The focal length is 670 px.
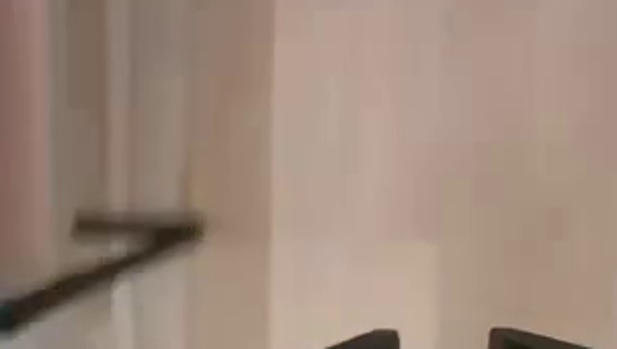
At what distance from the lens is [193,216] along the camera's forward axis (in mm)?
385

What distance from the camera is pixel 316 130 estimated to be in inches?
14.62

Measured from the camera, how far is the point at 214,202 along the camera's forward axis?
38.3 cm

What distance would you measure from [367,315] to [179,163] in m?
0.136

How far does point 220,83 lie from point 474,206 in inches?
6.12

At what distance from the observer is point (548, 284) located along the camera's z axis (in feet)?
1.112

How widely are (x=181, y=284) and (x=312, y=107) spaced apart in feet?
0.411

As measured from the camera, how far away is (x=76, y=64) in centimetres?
40.2

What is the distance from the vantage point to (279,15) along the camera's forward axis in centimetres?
37.5

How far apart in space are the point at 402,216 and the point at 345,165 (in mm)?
42

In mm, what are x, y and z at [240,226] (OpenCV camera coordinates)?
(-37, 30, 379)

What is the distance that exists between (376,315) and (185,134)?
14.7 cm

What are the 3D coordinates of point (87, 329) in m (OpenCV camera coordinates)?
(-0.130, 0.092, 0.399)

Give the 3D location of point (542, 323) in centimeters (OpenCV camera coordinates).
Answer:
(12.5, 7.9, 33.8)

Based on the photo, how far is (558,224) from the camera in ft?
1.116

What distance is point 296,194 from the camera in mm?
373

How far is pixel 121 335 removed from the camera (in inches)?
15.52

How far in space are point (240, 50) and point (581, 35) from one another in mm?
182
